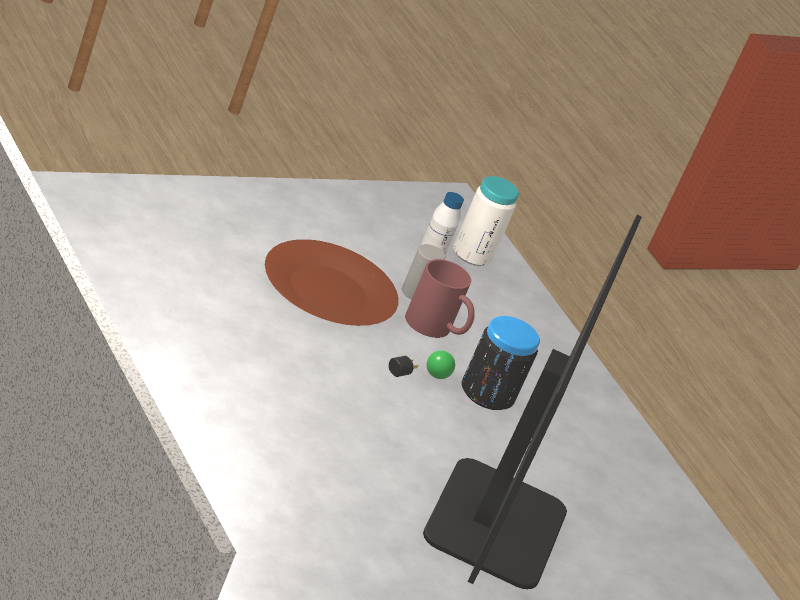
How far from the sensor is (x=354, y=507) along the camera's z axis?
3.117 metres

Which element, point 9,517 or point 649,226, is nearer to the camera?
point 9,517

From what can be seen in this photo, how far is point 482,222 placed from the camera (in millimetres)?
3681

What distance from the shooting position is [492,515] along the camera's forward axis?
315.3cm

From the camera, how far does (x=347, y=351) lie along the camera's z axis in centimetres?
341.1

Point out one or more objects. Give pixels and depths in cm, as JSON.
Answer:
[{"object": "monitor", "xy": [487, 488], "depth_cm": 323.6}, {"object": "jar", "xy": [486, 221], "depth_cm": 367.8}]

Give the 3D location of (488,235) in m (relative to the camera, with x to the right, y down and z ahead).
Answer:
(0.141, -0.103, 3.692)

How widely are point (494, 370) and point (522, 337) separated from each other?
63mm

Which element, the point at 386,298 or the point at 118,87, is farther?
the point at 118,87

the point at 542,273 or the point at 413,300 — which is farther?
the point at 542,273

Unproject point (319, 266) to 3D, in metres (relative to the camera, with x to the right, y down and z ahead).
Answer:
(-0.124, -0.052, 3.565)

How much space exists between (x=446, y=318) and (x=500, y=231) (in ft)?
0.834

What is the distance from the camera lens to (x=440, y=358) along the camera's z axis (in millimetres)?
3407

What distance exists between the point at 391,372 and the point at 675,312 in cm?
193.8

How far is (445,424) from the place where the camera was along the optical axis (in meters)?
3.345

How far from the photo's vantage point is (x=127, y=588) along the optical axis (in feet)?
8.785

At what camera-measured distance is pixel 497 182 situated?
3688 mm

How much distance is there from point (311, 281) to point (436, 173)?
1887 millimetres
